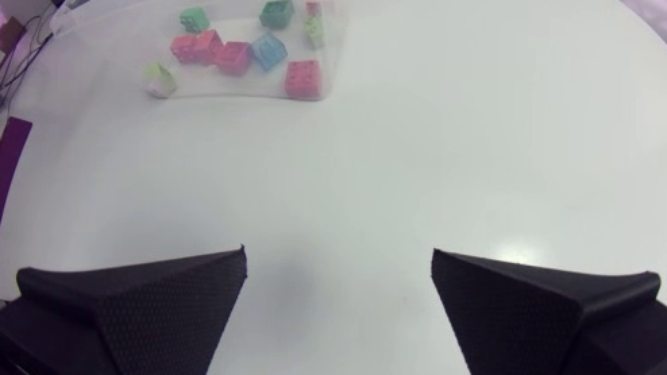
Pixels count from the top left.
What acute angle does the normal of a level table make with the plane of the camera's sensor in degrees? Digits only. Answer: 70
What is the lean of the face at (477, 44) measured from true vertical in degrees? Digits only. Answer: 90
